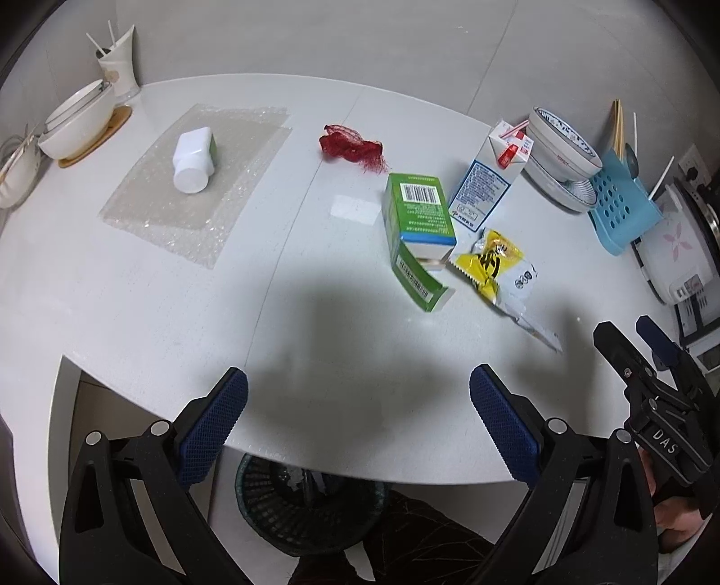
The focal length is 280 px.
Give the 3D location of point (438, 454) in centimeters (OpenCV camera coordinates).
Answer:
(6.2, 12.0, 18.0)

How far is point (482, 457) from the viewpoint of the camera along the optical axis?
181mm

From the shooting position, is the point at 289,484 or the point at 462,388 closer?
the point at 462,388

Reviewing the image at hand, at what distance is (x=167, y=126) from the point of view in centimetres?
29.0

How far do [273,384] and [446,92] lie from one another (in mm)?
513

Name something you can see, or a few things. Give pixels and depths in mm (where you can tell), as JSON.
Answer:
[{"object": "blue-and-white milk carton", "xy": [488, 185], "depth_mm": 224}, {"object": "red net scrap", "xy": [351, 146]}, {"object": "yellow snack wrapper", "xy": [500, 270], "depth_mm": 242}, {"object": "small white bottle", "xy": [194, 158], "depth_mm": 209}, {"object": "black mesh bin", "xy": [311, 509]}, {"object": "green box", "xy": [419, 225], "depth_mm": 202}]

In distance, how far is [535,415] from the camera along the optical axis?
69 millimetres

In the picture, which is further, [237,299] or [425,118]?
[425,118]

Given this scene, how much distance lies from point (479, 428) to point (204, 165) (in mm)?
341

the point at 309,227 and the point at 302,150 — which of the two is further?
the point at 302,150

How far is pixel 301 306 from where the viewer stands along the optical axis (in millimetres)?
211

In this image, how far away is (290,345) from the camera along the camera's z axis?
0.198 m

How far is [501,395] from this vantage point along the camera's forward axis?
0.269 ft

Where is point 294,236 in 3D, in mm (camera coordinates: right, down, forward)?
(-55, -53, 237)

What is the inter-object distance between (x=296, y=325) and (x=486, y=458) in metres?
0.190

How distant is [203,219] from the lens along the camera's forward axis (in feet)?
0.752

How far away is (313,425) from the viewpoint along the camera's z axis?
0.581 ft

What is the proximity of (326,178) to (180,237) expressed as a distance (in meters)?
0.160
